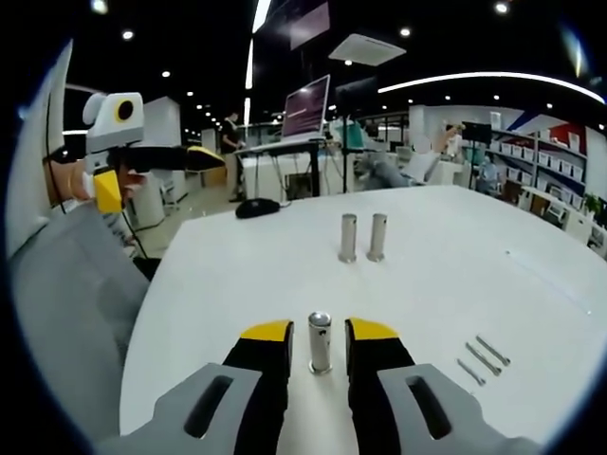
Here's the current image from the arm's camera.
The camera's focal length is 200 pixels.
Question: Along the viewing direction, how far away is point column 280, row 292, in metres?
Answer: 0.22 m

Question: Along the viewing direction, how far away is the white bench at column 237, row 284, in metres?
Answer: 0.23 m

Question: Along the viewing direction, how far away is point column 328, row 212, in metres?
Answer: 0.46 m

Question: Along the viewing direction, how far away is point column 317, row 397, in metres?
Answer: 0.11 m

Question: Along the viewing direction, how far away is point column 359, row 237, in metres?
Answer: 0.34 m

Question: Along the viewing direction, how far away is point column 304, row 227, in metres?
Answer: 0.39 m

